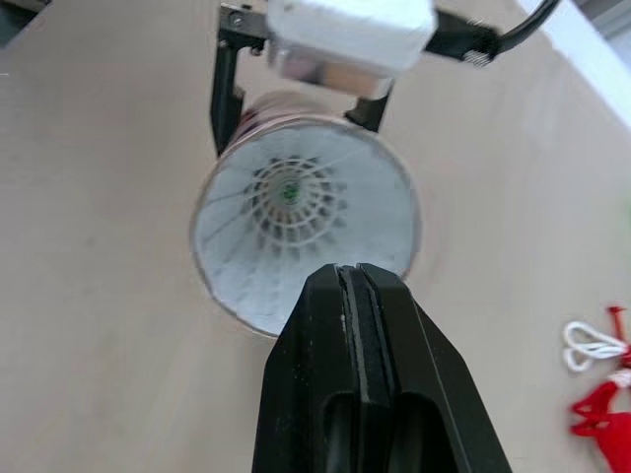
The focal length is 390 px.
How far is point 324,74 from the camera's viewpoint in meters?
0.126

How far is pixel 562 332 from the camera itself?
376 millimetres

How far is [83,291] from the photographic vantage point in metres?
0.202

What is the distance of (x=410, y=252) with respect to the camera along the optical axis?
14.3 centimetres

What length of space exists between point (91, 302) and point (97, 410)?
5.4 cm

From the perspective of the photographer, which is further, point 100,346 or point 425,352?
point 100,346

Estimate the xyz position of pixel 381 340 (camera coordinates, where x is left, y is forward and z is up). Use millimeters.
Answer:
(-11, 65, -17)

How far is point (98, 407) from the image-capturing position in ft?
0.628

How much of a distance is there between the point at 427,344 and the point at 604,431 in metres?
0.407

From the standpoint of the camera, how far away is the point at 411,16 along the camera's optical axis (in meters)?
0.105

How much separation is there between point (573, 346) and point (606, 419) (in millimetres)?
66

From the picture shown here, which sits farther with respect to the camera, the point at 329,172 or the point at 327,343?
the point at 329,172

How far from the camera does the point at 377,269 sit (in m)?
0.086

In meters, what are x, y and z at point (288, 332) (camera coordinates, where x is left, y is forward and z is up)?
(0.005, 0.071, -0.017)

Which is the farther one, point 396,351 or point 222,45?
point 222,45

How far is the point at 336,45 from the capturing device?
109mm

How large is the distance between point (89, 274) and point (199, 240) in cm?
11.3
